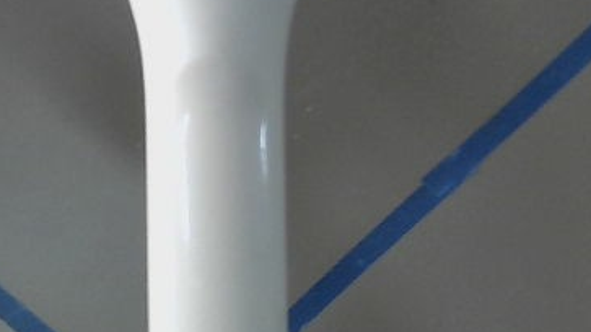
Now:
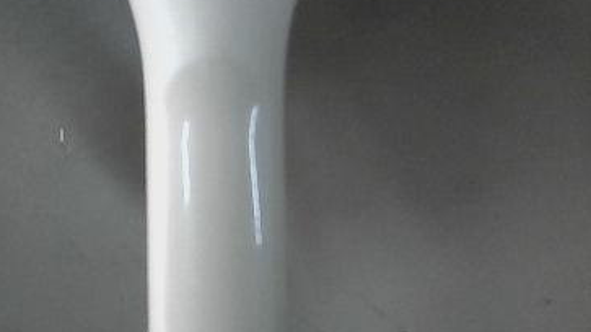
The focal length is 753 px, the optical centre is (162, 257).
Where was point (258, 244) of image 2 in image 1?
moved
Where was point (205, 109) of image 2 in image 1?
moved
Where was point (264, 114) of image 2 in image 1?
moved
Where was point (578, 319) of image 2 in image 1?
out of view
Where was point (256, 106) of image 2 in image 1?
moved
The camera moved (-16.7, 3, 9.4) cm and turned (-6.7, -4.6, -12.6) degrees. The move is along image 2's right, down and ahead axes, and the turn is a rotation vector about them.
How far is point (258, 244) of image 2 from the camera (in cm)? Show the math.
Match in image 1: it moved, so can't triangulate
Depth by eye ≈ 12.8 cm
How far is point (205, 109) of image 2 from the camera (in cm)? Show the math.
Match in image 1: it moved, so can't triangulate
Depth by eye ≈ 12.6 cm
